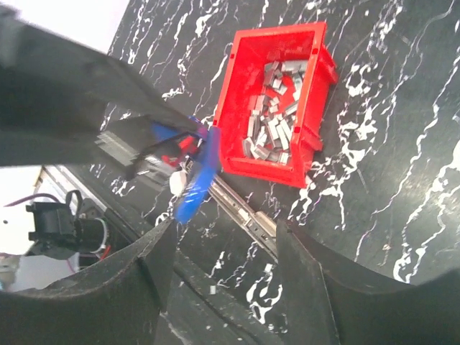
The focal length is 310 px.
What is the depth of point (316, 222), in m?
0.382
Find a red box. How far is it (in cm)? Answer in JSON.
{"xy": [294, 42], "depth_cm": 37.8}
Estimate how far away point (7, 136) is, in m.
0.164
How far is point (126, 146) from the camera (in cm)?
16.3
